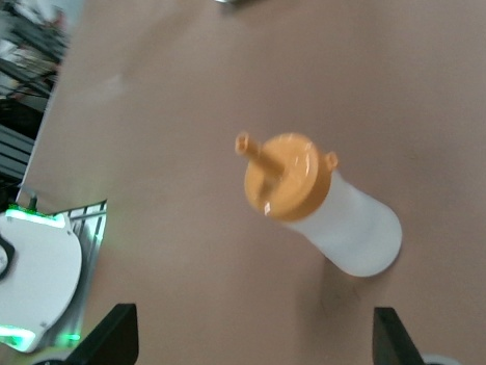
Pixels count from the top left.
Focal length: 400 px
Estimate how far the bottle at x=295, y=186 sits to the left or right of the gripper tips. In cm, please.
The horizontal offset in the image from the tool tip to the bottle at x=295, y=186 is 1.8 cm to the right.
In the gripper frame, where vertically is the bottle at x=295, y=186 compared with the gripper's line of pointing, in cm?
The gripper's vertical error to the bottle at x=295, y=186, expressed in its own frame, is 4.0 cm up.
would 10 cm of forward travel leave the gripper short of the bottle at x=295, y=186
No.
